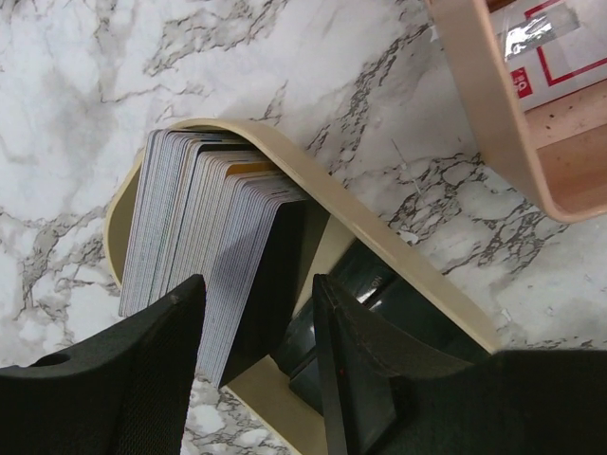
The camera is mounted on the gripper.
Input: What distance separates the spot at pixel 365,56 from the camera? Use mm. Answer in JSON.
Output: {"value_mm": 177}
Input: What's the distance to the spot at pixel 288,298 from the camera position? Use mm. Answer in JSON.
Output: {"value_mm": 193}
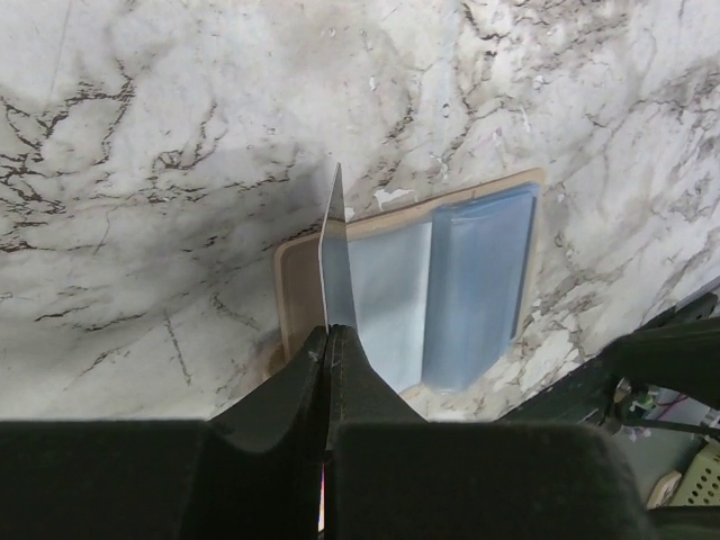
Input: What distance separates the spot at pixel 25,96 from the camera? Use mm. Answer in JSON.
Output: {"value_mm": 117}
Input: What's the distance to the spot at pixel 552,369 from the camera position? Use mm. Answer in JSON.
Output: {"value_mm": 355}
